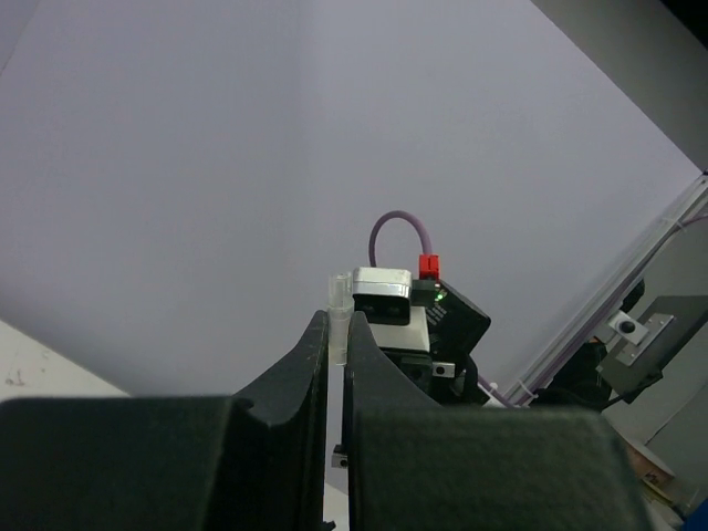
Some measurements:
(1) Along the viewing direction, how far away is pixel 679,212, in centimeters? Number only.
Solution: 73.4
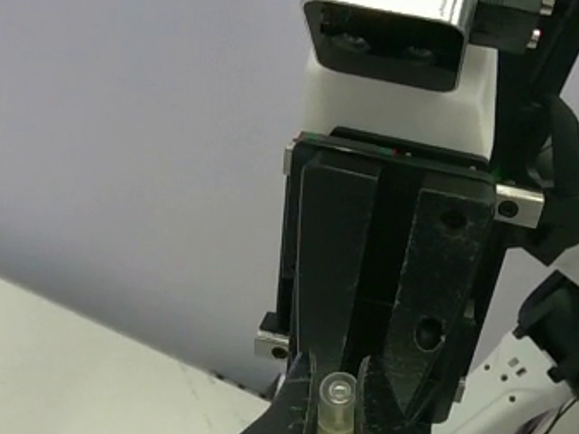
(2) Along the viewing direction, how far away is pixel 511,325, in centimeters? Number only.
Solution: 80.0
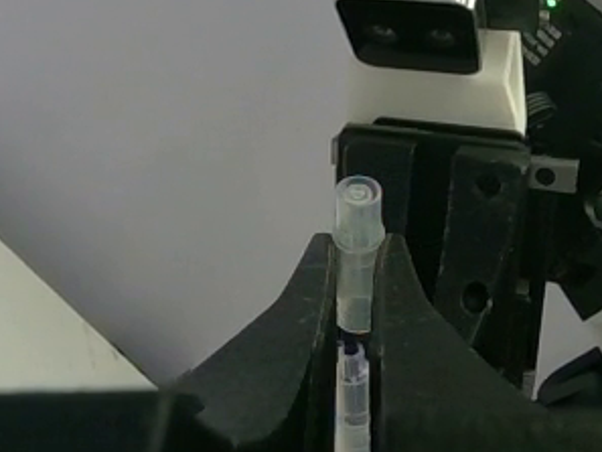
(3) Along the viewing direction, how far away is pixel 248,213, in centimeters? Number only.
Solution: 80.0
